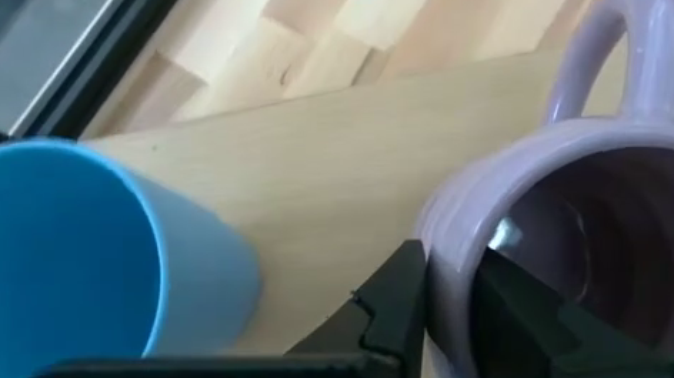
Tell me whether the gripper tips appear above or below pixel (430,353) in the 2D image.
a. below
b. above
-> b.
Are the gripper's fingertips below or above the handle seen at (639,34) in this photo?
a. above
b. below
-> b.
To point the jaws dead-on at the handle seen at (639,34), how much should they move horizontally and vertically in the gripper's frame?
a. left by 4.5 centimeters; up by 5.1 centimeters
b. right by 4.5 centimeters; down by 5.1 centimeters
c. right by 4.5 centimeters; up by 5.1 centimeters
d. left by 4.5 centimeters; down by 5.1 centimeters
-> c.
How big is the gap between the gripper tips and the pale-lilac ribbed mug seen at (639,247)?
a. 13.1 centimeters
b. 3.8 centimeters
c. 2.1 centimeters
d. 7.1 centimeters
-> d.
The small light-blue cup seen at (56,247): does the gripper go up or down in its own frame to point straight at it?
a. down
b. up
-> a.
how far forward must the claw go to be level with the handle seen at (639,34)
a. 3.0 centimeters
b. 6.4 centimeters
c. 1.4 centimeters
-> c.
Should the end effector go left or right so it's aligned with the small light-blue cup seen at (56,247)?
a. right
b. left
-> b.
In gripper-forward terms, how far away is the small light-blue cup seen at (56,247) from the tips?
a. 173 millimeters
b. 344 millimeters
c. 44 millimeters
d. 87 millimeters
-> c.
